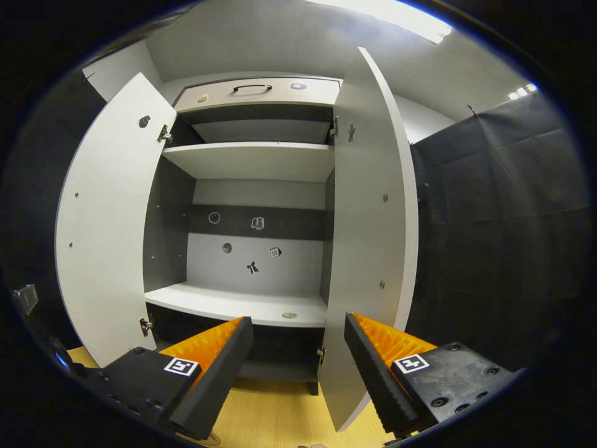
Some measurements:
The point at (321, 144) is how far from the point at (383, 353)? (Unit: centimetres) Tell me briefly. 75.7 centimetres or so.
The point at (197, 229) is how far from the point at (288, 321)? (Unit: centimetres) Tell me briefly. 47.9 centimetres or so.
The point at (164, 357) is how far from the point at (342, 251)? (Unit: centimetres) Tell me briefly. 31.0 centimetres or so.
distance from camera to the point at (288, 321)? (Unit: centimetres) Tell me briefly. Looks like 40.4 centimetres.
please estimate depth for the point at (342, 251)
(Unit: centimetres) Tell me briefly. Depth: 33.5 centimetres.
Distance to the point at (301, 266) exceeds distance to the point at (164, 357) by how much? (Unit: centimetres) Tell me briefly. 59.0 centimetres farther.
